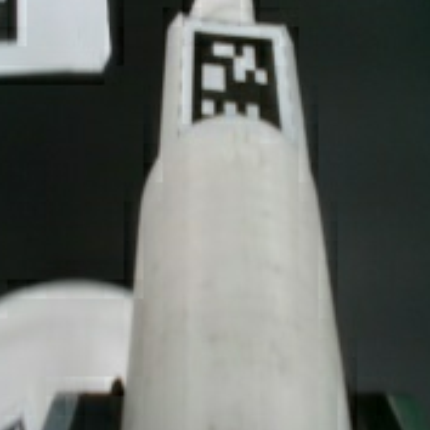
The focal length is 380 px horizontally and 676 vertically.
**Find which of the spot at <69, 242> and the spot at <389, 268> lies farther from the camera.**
the spot at <389, 268>

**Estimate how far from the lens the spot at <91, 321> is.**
18.2 centimeters

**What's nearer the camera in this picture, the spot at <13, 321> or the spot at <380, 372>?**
the spot at <13, 321>

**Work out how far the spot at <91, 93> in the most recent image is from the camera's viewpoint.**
21.6 centimeters

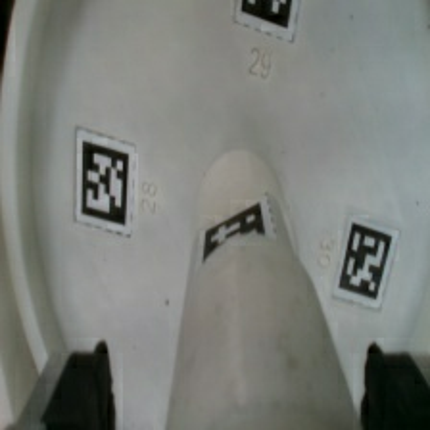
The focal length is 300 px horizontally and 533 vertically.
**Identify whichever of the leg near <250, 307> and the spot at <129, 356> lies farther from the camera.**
the spot at <129, 356>

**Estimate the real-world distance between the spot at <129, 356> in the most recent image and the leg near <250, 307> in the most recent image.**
11.1 centimeters

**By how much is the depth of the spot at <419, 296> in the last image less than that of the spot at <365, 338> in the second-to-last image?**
7.1 centimeters

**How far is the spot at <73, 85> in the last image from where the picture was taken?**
13.0 centimeters

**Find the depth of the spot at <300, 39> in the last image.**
12.7 centimeters

